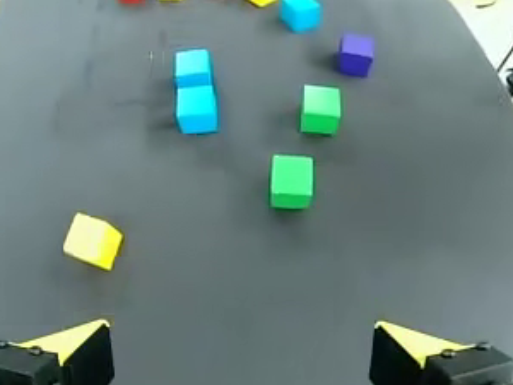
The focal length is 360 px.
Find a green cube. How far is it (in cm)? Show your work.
Pixel: (289, 171)
Edges: (292, 156), (292, 209)
Size in the image = 209 − 156 = 53 px
True size ≈ 4.0 cm
Distance = focal length × true size / size in the image = 360 × 4.0 / 53 = 27.2 cm
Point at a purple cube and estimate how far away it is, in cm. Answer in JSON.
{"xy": [358, 47], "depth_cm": 30.8}
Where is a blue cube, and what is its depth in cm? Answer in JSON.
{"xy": [301, 12], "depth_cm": 33.3}
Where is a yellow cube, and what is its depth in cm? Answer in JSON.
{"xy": [93, 240], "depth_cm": 25.0}
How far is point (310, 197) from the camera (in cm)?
26.0
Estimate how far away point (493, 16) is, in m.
1.400
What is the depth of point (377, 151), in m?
0.298
